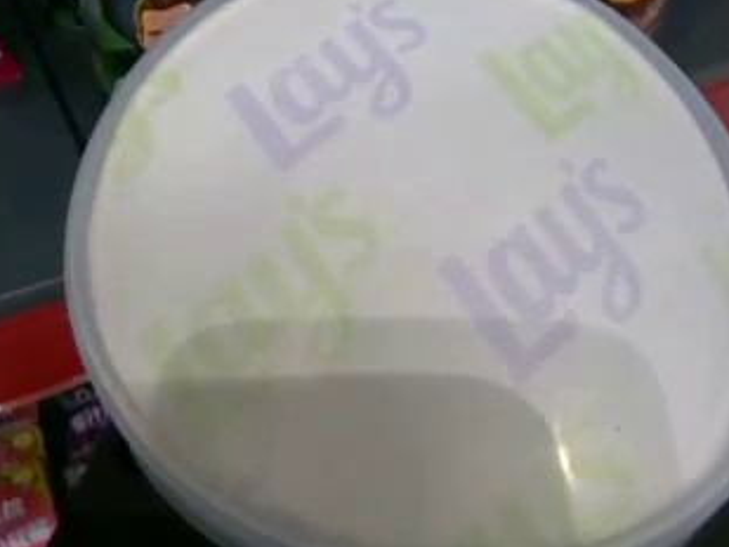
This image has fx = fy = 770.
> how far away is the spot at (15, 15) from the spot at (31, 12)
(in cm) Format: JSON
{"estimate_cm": 1.0}
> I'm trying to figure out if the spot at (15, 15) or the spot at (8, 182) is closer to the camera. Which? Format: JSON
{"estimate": "spot at (8, 182)"}
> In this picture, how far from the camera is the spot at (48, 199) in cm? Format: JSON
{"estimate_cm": 35.0}
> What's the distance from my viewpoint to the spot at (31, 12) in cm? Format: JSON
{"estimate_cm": 44.6}
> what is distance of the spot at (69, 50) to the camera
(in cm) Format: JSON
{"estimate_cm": 42.8}
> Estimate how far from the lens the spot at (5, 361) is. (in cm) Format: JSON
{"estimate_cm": 30.6}
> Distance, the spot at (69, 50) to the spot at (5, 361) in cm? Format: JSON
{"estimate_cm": 20.4}
